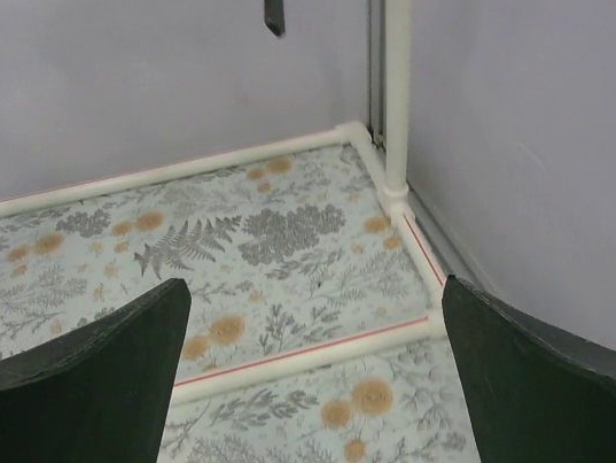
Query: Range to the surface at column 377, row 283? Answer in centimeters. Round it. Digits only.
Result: 54
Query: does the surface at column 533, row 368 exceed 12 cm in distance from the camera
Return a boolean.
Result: False
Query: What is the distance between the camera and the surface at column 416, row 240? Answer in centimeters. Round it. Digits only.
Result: 56
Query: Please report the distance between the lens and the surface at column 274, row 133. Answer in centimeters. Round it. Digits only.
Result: 77
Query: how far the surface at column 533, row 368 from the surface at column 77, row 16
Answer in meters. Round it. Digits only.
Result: 0.67
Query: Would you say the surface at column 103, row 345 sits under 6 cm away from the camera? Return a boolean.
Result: False
